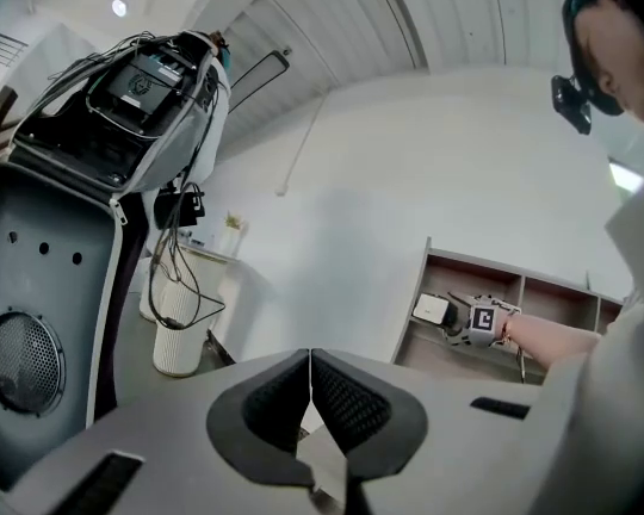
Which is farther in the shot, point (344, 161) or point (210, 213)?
point (210, 213)

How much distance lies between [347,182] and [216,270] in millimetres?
895

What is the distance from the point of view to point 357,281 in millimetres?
793

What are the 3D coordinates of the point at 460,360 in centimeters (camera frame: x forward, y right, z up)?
(48.6, 48.4, -34.8)

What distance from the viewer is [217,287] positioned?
3.233 feet

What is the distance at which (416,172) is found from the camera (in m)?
0.780

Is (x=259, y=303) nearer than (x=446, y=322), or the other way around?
(x=446, y=322)

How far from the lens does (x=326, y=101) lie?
1.426m

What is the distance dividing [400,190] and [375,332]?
25.66 inches

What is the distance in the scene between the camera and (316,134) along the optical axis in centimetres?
130.9

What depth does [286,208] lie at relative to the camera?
47.62 inches

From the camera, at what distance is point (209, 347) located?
1230mm

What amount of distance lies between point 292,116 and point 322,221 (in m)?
1.539

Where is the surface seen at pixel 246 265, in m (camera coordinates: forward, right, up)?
(1.280, -0.567, -0.056)

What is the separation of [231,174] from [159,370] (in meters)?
2.222

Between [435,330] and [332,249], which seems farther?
[332,249]

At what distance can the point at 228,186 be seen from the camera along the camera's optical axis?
2.001 m

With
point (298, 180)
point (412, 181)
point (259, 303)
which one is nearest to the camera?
point (412, 181)

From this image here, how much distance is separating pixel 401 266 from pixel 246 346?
1.043m

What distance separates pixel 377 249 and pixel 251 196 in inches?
51.59

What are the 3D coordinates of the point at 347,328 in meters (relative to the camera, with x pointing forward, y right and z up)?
(0.749, 0.114, -0.308)

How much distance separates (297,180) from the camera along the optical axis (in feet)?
4.070

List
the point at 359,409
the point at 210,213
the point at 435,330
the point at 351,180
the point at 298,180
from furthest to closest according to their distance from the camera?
the point at 210,213, the point at 298,180, the point at 351,180, the point at 435,330, the point at 359,409
